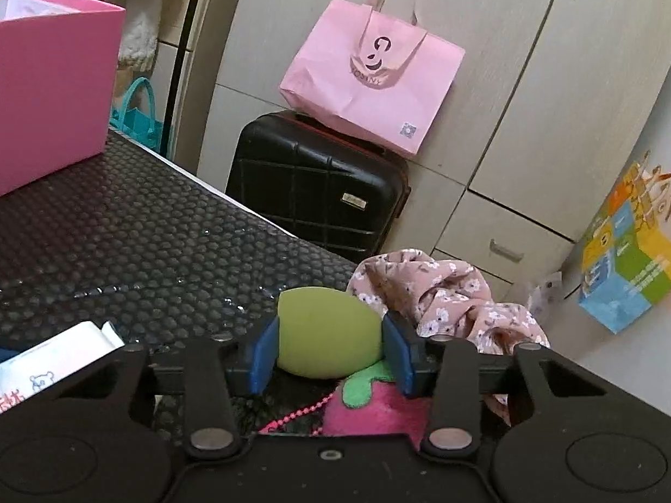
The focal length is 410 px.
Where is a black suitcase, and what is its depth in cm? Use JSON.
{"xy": [337, 191], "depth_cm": 79.5}
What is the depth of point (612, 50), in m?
0.700
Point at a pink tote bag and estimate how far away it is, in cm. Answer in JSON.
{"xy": [373, 76], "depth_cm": 77.9}
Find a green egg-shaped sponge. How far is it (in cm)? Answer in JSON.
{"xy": [328, 331], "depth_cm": 14.4}
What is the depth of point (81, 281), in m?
0.178
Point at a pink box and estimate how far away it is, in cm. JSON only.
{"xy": [8, 71], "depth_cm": 15.7}
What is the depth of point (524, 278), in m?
1.020
